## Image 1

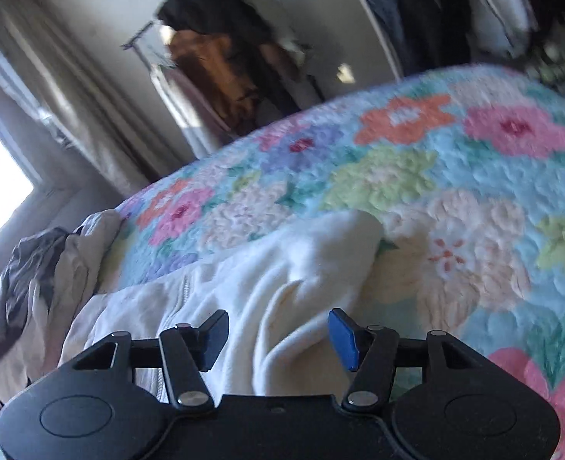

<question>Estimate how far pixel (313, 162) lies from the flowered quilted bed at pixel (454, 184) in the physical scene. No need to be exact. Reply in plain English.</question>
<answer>Close to 9 inches.</answer>
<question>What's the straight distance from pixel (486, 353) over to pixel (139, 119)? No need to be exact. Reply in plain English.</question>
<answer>Approximately 64 inches.</answer>
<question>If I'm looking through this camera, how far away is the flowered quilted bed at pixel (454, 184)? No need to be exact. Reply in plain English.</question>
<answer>It's roughly 10 inches from the lens.</answer>
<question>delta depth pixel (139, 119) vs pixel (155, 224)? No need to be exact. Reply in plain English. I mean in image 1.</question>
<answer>About 29 inches.</answer>
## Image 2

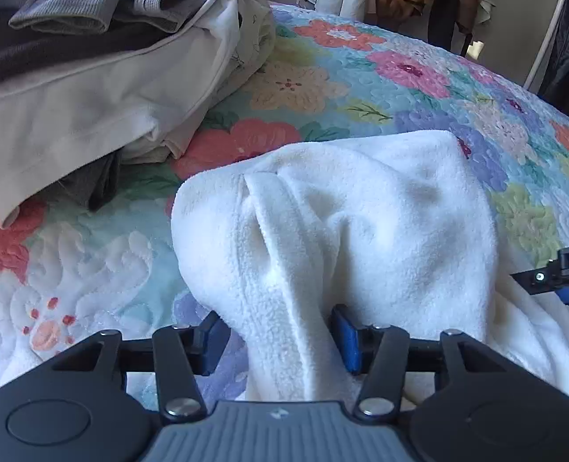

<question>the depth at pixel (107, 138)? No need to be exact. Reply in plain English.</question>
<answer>Around 9 inches.</answer>
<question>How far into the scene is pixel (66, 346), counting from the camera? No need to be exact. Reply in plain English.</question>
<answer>Depth: 7 inches.</answer>
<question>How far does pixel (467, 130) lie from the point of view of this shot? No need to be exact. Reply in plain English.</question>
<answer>Its depth is about 16 inches.</answer>
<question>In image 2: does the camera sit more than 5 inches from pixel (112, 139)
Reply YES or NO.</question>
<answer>YES</answer>
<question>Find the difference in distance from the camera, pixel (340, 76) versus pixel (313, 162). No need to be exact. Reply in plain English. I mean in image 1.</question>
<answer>Looks like 25 inches.</answer>
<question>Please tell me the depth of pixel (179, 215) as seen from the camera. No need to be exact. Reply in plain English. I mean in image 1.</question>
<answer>Looks like 21 inches.</answer>
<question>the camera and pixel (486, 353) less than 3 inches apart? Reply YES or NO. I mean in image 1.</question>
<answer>NO</answer>
